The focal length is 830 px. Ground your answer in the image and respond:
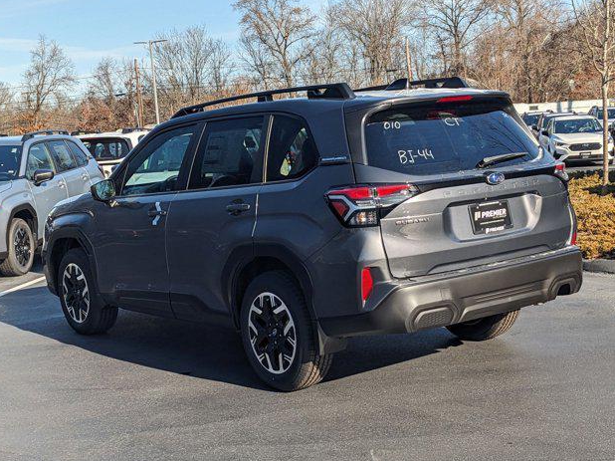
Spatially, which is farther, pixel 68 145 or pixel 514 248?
pixel 68 145

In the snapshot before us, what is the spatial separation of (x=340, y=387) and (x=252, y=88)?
6830 cm

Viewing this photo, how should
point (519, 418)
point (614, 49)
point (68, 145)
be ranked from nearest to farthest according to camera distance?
point (519, 418)
point (68, 145)
point (614, 49)

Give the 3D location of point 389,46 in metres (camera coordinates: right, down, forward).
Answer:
(7.32, -16.42, 74.26)

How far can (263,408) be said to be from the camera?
512cm

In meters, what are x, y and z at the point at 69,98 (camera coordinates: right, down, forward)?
(-21.96, -12.19, 76.69)

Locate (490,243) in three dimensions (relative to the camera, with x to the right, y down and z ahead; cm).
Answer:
(111, 8, 506)

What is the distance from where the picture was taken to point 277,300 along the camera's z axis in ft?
17.4

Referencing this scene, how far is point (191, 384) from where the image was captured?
5.77m

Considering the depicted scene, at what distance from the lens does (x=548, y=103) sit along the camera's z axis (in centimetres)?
7369

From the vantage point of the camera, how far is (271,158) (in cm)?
544

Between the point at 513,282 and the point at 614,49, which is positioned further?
the point at 614,49

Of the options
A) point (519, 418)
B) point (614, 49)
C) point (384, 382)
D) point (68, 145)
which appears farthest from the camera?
point (614, 49)

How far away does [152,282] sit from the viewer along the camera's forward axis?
6.32 meters

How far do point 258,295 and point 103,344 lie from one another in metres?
2.36

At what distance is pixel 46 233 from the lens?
7762 mm

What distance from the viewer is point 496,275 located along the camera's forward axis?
5.03 metres

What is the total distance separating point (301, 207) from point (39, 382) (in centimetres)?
247

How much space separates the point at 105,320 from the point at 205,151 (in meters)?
2.17

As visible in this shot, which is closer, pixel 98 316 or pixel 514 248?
pixel 514 248

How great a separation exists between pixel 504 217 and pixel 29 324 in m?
5.01

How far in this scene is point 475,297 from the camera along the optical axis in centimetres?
499

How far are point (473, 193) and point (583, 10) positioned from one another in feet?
42.0
